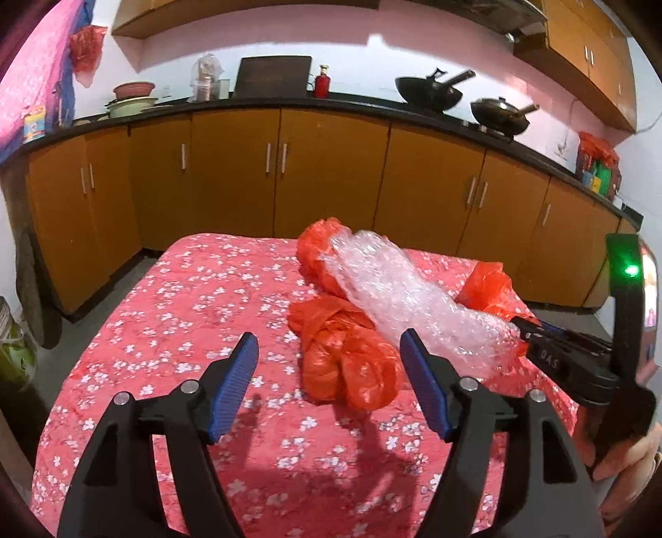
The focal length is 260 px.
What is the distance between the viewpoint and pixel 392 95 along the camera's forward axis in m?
1.136

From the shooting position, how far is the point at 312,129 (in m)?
0.787

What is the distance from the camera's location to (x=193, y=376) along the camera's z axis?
173 mm

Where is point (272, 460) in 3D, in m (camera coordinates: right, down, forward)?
(-0.038, 0.125, 0.128)

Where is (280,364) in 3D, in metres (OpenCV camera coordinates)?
(-0.042, 0.080, 0.200)

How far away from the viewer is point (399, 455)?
0.453ft

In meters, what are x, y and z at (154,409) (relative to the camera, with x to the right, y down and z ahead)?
(-0.059, 0.047, 0.060)

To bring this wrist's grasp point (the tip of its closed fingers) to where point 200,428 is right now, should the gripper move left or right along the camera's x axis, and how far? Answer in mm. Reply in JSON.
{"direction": "left", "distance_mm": 38}

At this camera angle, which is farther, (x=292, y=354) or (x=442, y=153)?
(x=442, y=153)

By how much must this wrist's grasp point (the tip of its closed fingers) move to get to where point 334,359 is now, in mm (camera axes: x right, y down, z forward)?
(3, 25, 30)

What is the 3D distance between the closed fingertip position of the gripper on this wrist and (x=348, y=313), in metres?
0.050

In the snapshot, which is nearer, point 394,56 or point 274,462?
point 274,462

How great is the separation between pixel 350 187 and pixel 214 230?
60.2cm

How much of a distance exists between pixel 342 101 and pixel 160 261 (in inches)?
29.58

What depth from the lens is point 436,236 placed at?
0.956m

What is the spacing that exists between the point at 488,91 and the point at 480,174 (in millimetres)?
815

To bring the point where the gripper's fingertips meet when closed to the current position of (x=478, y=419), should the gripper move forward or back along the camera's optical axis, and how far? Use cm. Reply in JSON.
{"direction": "back", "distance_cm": 7.5}

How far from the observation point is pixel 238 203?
0.948m

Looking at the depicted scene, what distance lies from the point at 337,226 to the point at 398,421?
216 millimetres

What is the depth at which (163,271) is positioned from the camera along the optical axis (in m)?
0.283

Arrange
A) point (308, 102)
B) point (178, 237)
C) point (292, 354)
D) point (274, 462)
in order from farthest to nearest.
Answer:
point (178, 237)
point (308, 102)
point (292, 354)
point (274, 462)

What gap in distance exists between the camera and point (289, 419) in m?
0.158

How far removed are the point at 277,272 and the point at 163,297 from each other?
144 mm

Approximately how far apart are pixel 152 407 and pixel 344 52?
1.573m

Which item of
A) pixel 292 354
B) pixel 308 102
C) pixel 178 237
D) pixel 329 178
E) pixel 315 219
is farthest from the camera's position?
pixel 178 237

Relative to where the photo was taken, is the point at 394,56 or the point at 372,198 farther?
the point at 394,56

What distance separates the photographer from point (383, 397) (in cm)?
13.7
